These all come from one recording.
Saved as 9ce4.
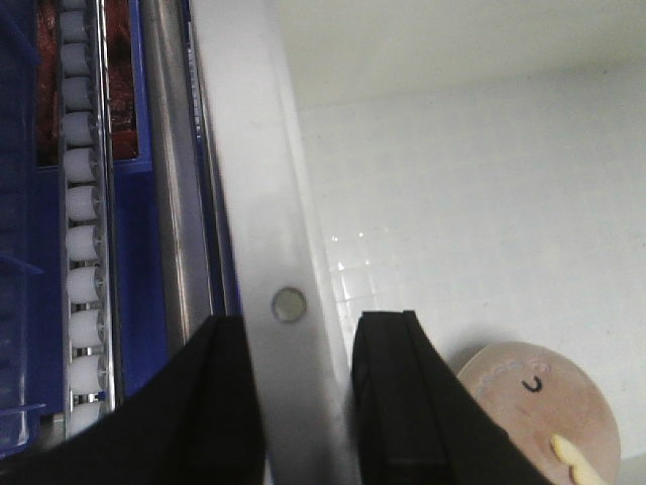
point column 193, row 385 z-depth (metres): 0.08
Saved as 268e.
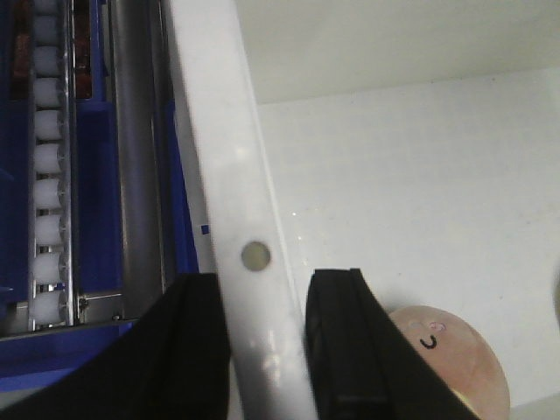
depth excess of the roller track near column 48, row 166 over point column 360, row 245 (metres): 0.10
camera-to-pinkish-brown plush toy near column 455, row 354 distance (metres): 0.23
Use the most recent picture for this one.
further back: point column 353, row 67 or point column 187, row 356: point column 353, row 67
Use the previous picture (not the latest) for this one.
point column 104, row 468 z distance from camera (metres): 0.06
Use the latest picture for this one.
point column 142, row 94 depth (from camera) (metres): 0.44
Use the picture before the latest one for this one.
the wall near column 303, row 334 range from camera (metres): 0.08
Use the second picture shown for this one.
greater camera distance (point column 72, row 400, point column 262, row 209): point column 262, row 209
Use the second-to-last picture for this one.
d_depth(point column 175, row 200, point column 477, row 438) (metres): 0.35
